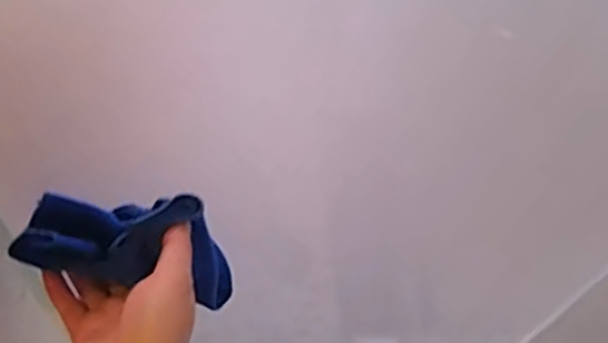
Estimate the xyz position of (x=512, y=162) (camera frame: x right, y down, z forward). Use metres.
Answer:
(0.406, -0.019, 1.372)

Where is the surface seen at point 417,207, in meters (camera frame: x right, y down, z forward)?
(0.239, 0.076, 1.480)

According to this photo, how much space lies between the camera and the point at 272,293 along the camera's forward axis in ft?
5.156

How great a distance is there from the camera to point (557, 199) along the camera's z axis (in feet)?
4.294

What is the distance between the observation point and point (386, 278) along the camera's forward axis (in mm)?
1485

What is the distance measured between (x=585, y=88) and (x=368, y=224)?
0.517 metres

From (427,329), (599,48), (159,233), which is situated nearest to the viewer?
(159,233)

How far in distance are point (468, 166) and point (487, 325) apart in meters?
0.316

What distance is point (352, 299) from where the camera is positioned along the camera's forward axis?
150.8 cm

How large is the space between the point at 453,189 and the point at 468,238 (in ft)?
0.346

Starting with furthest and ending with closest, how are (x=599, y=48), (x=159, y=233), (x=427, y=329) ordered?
(x=427, y=329) → (x=599, y=48) → (x=159, y=233)

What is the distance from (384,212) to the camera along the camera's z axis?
1511 millimetres

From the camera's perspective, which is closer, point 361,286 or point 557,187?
point 557,187

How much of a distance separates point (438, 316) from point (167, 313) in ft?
3.540

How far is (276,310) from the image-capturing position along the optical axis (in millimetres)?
1562

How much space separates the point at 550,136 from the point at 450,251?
0.992ft

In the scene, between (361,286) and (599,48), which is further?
(361,286)

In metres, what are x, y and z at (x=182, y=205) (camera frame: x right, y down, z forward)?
(-0.083, 0.023, 0.466)

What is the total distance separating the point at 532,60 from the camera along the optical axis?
1330 millimetres

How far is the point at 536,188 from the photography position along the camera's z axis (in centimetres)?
134.1

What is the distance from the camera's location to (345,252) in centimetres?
153.4

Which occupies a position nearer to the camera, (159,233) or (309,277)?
(159,233)

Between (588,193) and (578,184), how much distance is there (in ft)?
0.085
